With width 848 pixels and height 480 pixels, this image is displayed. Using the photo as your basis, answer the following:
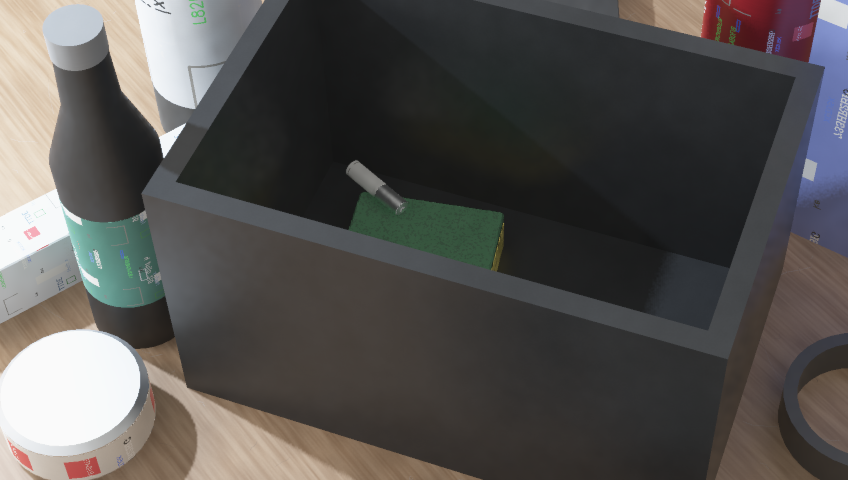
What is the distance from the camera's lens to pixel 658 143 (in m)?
0.982

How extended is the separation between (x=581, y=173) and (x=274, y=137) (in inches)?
7.18

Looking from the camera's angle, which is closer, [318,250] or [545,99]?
[318,250]

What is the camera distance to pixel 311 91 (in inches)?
40.56

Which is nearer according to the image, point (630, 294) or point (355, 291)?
point (355, 291)

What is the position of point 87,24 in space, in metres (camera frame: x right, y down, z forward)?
(-0.166, -0.106, 0.859)

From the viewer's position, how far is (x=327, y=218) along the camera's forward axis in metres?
1.074

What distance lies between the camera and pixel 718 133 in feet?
3.146

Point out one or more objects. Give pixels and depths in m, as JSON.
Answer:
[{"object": "can", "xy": [76, 405], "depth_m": 0.952}]

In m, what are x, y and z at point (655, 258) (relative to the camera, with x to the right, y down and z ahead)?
(0.139, 0.011, 1.047)

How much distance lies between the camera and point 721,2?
1018mm

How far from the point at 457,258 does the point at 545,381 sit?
167mm

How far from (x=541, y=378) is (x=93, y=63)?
272mm

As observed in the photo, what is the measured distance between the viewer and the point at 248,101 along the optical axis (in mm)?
939

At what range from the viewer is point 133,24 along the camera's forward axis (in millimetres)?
1194

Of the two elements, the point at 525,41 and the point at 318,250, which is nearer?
the point at 318,250

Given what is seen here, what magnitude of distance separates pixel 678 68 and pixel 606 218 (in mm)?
142

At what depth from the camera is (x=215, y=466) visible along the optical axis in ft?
3.167
